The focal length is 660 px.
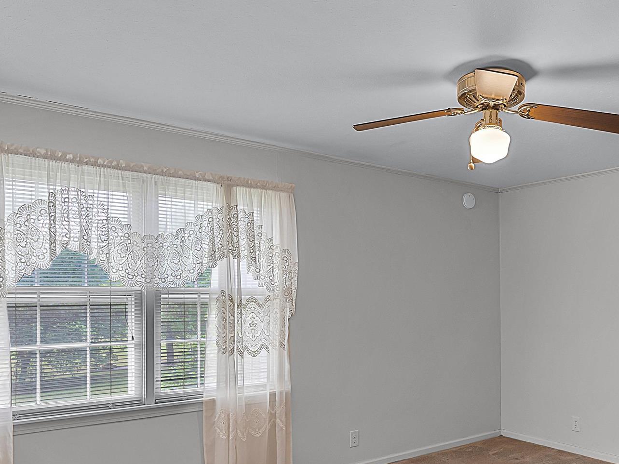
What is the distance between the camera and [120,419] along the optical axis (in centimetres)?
398

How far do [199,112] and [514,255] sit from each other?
3.18 m

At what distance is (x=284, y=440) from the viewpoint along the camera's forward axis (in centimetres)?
444

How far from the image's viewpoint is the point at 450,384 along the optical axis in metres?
5.47

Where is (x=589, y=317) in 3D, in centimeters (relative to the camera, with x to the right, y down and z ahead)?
(229, 69, 503)

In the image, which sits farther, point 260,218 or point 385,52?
point 260,218

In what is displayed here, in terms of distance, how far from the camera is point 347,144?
179 inches

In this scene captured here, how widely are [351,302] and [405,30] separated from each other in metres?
2.68

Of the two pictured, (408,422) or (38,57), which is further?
(408,422)

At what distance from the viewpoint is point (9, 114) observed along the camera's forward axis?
384 centimetres

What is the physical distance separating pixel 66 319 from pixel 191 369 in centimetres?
80

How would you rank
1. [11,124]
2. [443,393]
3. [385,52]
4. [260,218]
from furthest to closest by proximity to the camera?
[443,393]
[260,218]
[11,124]
[385,52]

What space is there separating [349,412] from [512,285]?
78.3 inches

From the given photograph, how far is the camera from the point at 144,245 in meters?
4.08

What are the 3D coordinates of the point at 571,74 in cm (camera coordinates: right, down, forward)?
(122, -72, 298)

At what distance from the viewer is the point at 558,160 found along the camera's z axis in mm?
4690

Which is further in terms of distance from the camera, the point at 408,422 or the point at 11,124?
the point at 408,422

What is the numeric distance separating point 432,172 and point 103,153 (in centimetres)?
250

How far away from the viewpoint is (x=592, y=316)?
501 centimetres

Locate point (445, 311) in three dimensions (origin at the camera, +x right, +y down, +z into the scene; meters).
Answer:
(1.18, 0.68, 5.49)

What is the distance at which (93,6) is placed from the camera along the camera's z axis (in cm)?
264

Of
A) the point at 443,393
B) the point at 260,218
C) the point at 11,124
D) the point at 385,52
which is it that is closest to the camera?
the point at 385,52

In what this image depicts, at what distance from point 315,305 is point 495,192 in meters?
2.23
